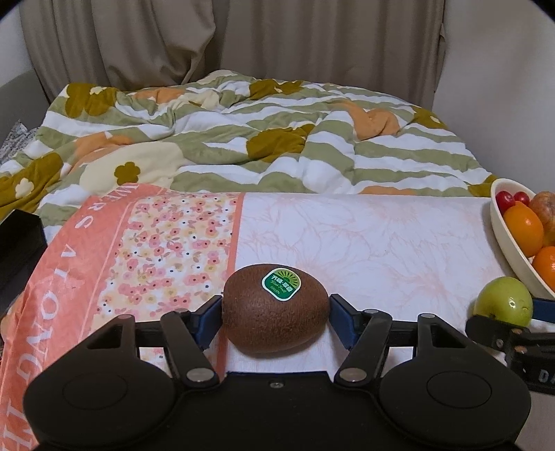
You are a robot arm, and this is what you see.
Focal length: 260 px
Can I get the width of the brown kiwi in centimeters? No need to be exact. 6
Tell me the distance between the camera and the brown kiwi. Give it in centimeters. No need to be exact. 12
